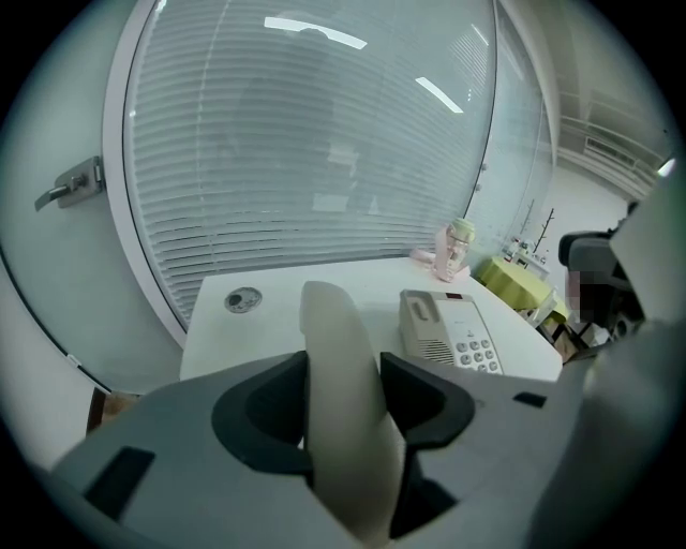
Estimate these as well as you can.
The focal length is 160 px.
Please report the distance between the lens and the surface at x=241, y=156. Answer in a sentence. Seen from the camera, the surface at x=241, y=156 lies at a depth of 24.4 cm.
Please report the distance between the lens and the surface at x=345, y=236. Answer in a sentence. Seen from the camera, the surface at x=345, y=236 lies at a depth of 45.0 cm.
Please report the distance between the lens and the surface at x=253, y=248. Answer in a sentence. Seen from the camera, the surface at x=253, y=248 lies at a depth of 35.8 cm.
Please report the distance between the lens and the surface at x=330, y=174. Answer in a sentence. Seen from the camera, the surface at x=330, y=174 lies at a depth of 33.9 cm.
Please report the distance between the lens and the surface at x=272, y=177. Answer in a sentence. Seen from the camera, the surface at x=272, y=177 lies at a depth of 29.4 cm.
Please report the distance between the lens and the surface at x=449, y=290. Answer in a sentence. Seen from the camera, the surface at x=449, y=290 lies at a depth of 42.5 cm.
